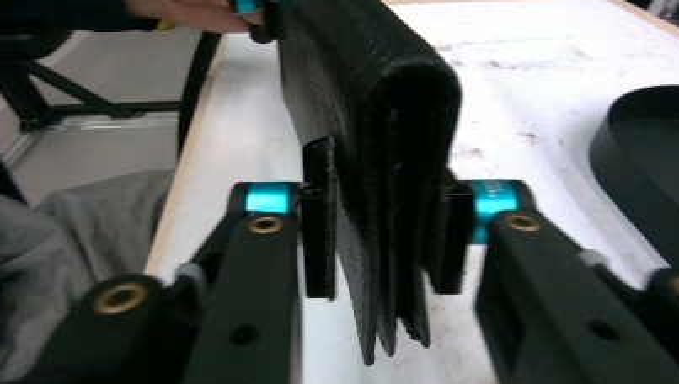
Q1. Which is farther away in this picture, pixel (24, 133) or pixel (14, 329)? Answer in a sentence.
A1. Of pixel (24, 133) and pixel (14, 329), the camera is farther from pixel (24, 133).

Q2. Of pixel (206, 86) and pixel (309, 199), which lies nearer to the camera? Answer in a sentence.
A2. Comparing pixel (206, 86) and pixel (309, 199), the smaller distance from the camera belongs to pixel (309, 199).

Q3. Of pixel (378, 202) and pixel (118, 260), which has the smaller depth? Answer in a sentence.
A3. The nearer to the camera, of pixel (378, 202) and pixel (118, 260), is pixel (378, 202).

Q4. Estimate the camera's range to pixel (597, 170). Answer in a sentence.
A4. The camera sees pixel (597, 170) at a depth of 24.2cm.

